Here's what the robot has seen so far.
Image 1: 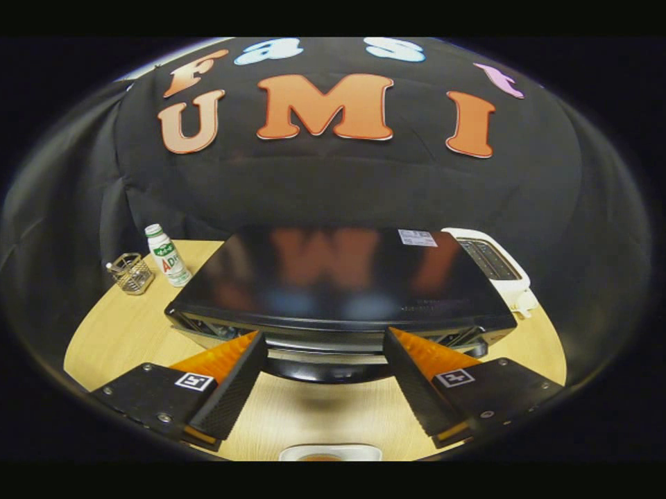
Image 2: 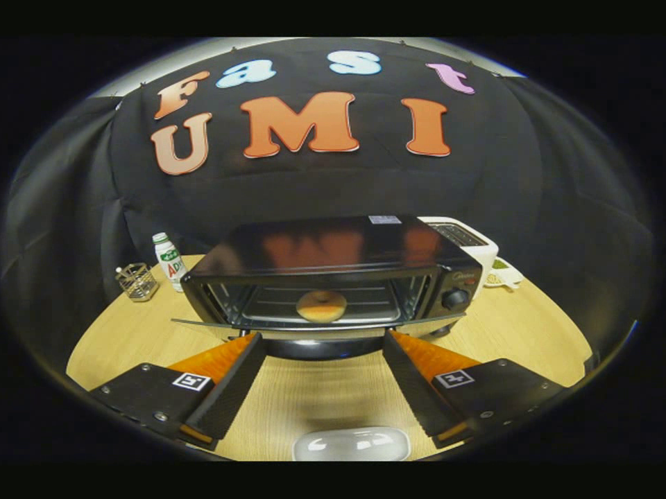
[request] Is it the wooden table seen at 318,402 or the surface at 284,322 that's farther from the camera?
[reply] The surface at 284,322.
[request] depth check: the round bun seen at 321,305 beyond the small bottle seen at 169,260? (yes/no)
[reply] No.
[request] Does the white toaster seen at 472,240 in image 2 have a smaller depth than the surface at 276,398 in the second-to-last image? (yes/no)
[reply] No.
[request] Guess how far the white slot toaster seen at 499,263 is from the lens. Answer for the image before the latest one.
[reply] 34.4 cm.
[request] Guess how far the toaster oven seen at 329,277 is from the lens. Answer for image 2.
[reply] 23.7 cm.
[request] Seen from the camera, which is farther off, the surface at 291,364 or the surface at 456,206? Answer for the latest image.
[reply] The surface at 456,206.
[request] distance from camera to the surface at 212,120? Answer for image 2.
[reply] 60.3 cm.
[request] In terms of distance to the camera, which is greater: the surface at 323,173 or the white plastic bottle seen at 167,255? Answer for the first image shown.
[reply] The surface at 323,173.
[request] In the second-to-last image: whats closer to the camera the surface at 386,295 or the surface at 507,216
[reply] The surface at 386,295.
